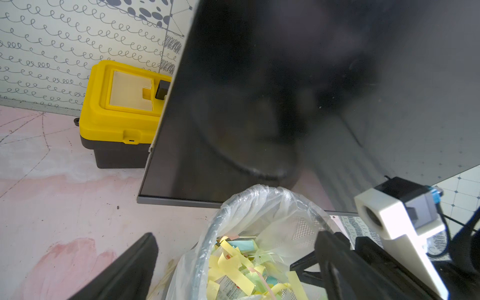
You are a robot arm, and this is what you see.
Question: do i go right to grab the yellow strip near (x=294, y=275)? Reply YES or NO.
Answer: YES.

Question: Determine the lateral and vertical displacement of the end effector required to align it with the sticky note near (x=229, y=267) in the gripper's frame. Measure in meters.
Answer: left: 0.014 / down: 0.218

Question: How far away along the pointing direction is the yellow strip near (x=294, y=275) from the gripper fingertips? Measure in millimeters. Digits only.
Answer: 54

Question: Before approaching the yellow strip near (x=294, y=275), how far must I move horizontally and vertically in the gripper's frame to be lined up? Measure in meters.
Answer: right: 0.069 / down: 0.136

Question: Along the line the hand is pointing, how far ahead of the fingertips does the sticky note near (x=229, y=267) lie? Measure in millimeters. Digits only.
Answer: 109

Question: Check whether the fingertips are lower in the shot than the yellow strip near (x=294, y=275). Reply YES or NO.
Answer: NO.

